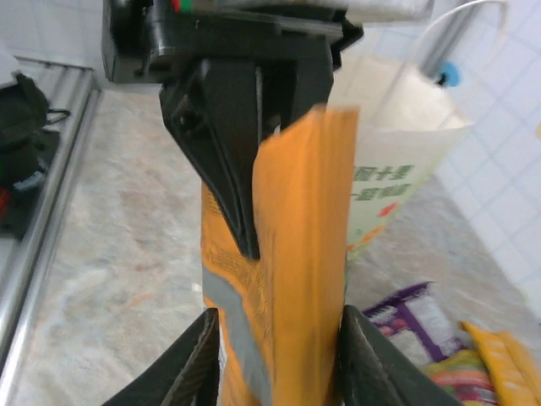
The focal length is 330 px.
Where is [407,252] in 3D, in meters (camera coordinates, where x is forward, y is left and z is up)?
(0.552, -0.223, -0.082)

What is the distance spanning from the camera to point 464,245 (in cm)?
60.4

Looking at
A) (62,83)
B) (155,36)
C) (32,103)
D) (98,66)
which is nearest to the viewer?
(155,36)

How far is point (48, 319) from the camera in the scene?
33.9 centimetres

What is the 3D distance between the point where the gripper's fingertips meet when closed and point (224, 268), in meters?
0.072

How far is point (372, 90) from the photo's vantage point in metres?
0.394

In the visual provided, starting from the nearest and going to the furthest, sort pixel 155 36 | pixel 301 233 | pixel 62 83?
pixel 301 233
pixel 155 36
pixel 62 83

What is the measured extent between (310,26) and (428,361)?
1.326 ft

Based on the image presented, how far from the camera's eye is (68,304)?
1.164 feet

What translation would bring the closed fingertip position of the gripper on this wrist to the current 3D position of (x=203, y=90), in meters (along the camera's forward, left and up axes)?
(0.015, 0.025, 0.072)

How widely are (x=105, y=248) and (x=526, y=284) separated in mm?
678

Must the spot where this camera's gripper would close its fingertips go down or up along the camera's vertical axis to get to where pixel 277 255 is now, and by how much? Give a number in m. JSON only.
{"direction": "up", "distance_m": 0.023}

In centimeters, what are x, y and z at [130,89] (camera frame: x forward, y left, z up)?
(65.9, 28.7, 22.9)

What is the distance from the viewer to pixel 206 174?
14.7 cm

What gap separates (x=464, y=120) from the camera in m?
0.311

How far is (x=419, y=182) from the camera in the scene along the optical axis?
0.351m

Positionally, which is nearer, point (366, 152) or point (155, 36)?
point (155, 36)

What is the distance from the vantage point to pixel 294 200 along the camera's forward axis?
7.2cm

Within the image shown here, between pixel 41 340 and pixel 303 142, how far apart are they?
380 millimetres

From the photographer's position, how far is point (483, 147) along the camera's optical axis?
2.173 ft

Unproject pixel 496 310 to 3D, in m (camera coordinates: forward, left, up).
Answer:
(0.518, -0.353, -0.170)

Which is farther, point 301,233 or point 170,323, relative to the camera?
point 170,323

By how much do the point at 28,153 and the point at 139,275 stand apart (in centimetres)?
20.7

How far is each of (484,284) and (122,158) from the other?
630 mm

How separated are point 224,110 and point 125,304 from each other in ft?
1.086

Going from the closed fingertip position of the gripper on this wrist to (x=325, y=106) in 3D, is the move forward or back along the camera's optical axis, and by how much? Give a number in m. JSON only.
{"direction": "forward", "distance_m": 0.042}

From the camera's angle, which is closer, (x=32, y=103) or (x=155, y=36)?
(x=155, y=36)
